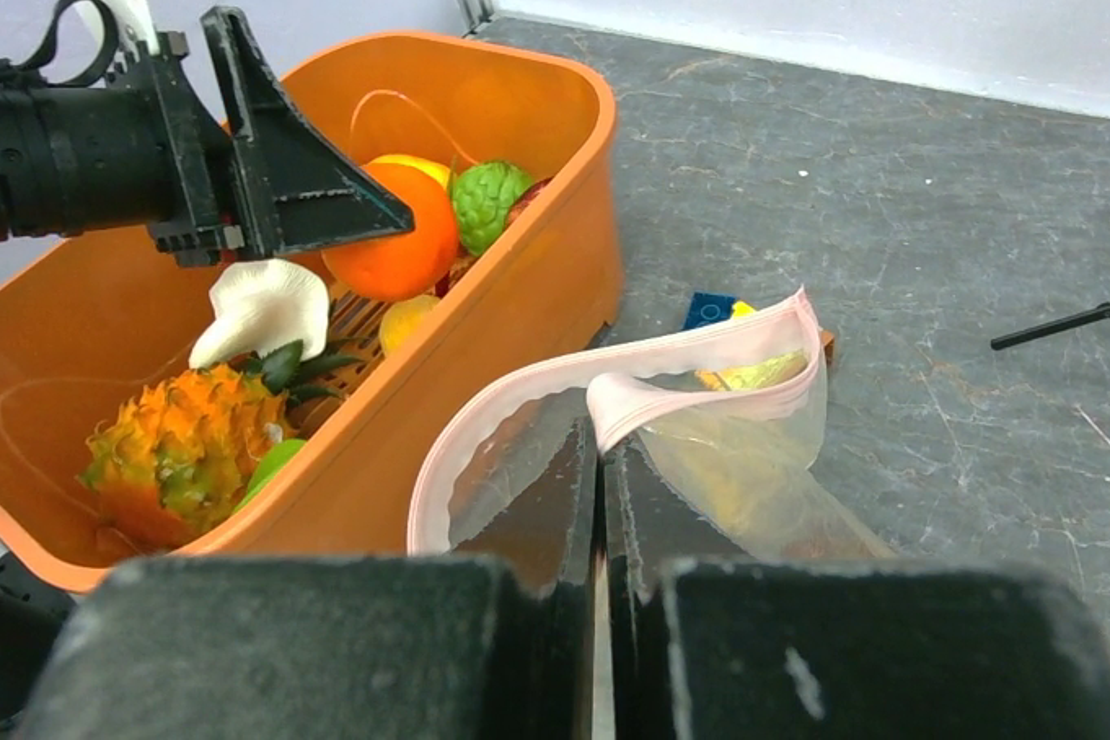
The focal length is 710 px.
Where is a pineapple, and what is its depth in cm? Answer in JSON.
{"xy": [198, 429], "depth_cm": 38.3}
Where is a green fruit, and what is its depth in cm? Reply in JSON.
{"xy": [489, 185], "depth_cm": 50.5}
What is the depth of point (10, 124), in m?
0.251
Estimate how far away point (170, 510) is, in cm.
37.1
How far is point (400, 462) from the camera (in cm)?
34.8
